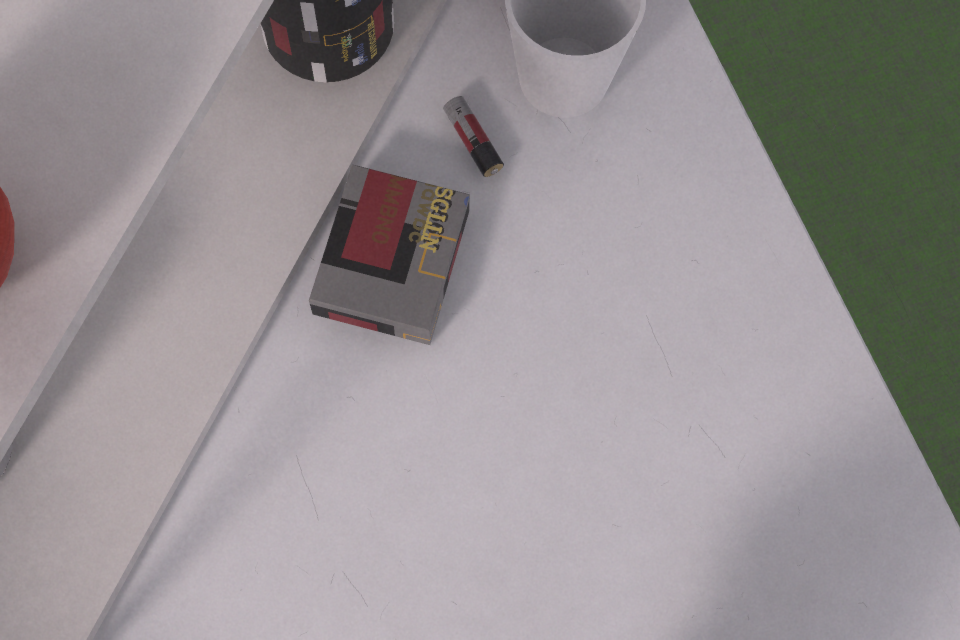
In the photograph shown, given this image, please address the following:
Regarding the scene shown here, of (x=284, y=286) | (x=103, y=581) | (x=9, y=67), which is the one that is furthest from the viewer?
(x=284, y=286)

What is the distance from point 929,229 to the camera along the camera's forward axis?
5.845ft

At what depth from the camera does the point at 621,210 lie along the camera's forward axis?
95.0cm

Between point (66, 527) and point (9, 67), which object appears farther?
point (66, 527)

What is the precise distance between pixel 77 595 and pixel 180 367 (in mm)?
137

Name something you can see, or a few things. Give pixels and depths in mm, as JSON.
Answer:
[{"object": "cup", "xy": [575, 35], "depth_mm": 976}, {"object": "battery", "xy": [473, 136], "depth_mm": 947}]

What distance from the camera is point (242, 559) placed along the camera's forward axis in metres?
0.882

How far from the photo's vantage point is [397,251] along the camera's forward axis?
35.85 inches

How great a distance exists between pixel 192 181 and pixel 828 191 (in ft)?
3.359

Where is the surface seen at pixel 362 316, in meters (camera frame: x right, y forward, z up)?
(-0.066, 0.903, 0.002)

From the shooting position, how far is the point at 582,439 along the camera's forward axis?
906 millimetres

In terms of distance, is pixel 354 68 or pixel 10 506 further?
pixel 354 68

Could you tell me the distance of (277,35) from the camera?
0.915 metres

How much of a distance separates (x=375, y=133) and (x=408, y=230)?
0.081 m

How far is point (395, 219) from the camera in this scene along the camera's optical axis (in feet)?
3.007

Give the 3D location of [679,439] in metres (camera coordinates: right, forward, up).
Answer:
(0.113, 0.907, -0.068)

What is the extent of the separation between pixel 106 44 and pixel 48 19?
0.028 metres

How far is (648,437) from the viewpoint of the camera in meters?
0.907
